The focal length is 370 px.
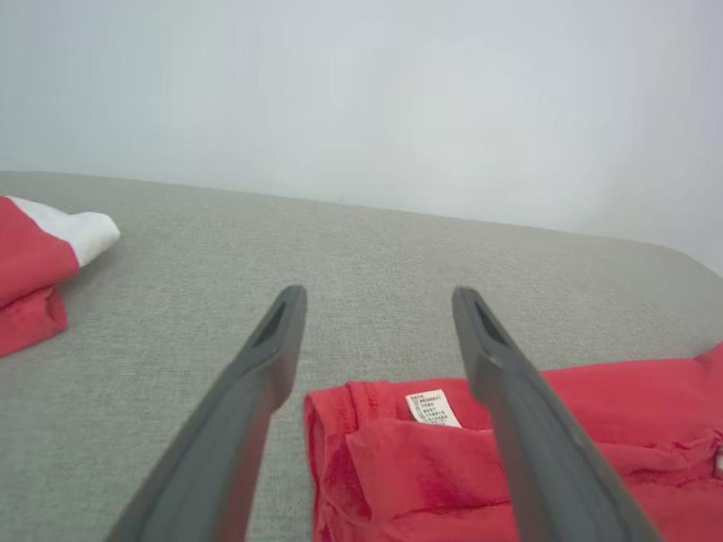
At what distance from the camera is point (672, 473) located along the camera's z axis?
8.59 inches

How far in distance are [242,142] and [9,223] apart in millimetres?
357

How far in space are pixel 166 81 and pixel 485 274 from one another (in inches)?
18.59

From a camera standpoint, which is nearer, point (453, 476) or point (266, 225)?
point (453, 476)

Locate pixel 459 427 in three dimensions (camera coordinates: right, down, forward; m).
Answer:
(0.049, 0.079, 0.187)

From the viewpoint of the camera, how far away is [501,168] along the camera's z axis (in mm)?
656

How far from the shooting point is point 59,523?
0.489ft

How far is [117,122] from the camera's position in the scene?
0.495 metres

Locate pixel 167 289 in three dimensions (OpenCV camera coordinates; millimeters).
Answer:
(-134, 13, 255)

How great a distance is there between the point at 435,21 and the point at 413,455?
55.0 cm

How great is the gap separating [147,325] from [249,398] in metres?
0.190

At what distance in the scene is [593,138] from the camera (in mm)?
658

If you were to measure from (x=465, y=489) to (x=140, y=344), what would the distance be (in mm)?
193

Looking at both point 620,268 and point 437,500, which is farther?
point 620,268

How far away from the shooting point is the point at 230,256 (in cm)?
29.8

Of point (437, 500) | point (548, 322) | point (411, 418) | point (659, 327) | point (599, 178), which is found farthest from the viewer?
point (599, 178)

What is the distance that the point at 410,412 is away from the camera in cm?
20.4

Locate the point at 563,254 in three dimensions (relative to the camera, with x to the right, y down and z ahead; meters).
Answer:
(0.250, -0.021, 0.454)

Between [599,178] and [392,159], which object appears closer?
[392,159]

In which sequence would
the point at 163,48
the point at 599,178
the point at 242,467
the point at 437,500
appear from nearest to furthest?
1. the point at 242,467
2. the point at 437,500
3. the point at 163,48
4. the point at 599,178

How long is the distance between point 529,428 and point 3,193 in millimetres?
468

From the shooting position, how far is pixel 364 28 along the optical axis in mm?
489

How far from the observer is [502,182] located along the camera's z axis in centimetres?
67.3
